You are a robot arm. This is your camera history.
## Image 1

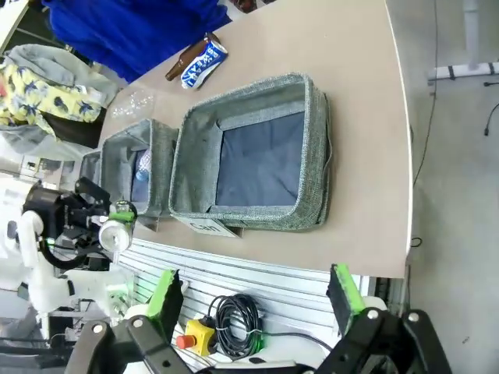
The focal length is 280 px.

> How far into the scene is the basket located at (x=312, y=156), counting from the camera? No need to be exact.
365 mm
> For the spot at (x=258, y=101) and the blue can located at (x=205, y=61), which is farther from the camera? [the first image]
The blue can located at (x=205, y=61)
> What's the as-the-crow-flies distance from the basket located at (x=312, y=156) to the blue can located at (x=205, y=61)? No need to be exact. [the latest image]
429 mm
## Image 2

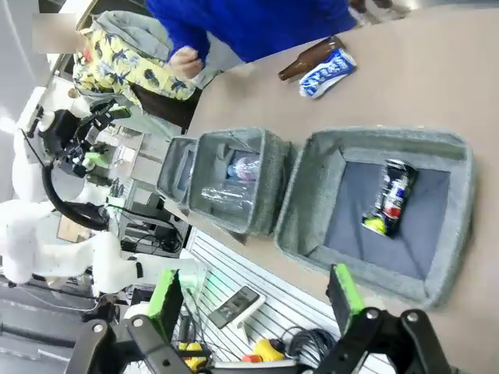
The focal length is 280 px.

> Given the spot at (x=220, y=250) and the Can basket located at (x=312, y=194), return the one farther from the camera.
The spot at (x=220, y=250)
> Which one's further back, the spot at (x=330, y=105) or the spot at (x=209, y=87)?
The spot at (x=209, y=87)
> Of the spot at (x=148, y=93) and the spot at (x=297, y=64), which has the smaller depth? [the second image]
The spot at (x=297, y=64)
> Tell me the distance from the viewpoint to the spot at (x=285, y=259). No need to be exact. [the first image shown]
440 mm
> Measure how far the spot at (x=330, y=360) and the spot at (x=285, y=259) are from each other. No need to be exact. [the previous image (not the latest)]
367 mm
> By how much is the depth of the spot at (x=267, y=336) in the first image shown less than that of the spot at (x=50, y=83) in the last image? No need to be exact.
3751 mm
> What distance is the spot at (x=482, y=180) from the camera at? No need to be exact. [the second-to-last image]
872 mm
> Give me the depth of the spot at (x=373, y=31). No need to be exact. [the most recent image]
519 mm
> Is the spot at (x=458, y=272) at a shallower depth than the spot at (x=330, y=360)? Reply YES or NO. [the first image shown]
NO
